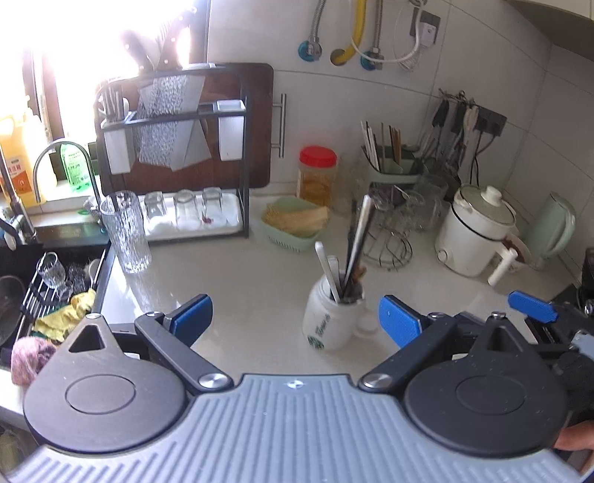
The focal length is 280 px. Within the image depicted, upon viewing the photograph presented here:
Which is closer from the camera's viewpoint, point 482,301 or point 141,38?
point 141,38

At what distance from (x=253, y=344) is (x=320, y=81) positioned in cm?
58.6

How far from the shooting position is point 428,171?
0.723 metres

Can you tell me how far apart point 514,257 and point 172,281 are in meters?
0.753

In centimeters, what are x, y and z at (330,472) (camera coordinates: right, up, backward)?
(0.6, -3.9, -3.3)

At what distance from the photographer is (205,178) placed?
0.599 m

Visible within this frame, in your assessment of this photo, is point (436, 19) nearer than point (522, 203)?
Yes

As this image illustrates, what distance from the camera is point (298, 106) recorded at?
62.4cm

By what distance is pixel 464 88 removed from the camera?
0.666 metres

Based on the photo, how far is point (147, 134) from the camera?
1.407 feet

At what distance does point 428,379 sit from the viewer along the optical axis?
0.055 m

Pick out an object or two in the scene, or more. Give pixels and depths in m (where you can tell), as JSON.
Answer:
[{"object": "sink", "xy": [75, 254], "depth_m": 0.545}, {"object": "green basket", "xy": [293, 223], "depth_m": 0.599}, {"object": "black knife rack", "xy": [245, 142], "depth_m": 0.492}, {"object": "tall ribbed glass", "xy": [126, 230]}, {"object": "white mug", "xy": [327, 327], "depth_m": 0.398}]

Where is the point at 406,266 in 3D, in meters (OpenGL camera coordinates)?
(0.262, -0.078, -0.622)

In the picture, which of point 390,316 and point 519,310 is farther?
point 519,310

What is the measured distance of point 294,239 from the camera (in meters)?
0.564

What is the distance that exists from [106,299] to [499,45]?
4.228ft

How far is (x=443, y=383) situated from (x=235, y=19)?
2.166ft

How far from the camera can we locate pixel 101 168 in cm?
43.1
